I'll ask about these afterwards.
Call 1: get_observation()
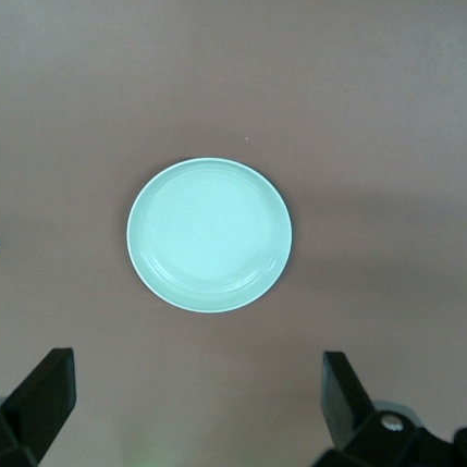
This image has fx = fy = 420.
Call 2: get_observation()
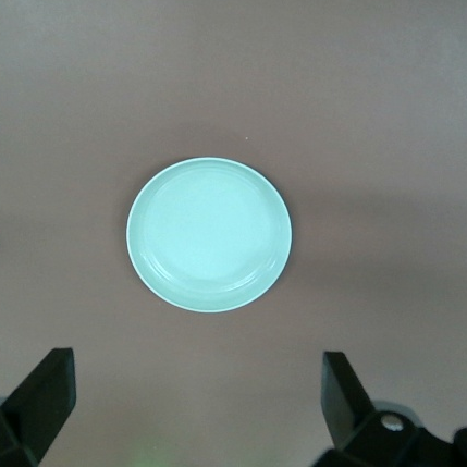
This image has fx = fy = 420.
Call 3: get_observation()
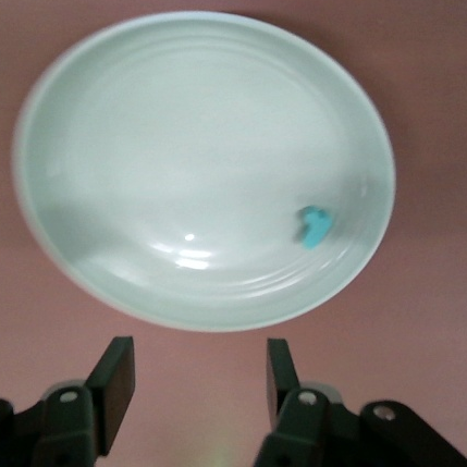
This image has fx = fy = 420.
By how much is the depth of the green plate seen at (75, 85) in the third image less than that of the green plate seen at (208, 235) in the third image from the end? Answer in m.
0.318

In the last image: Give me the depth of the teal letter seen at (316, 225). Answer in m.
0.251

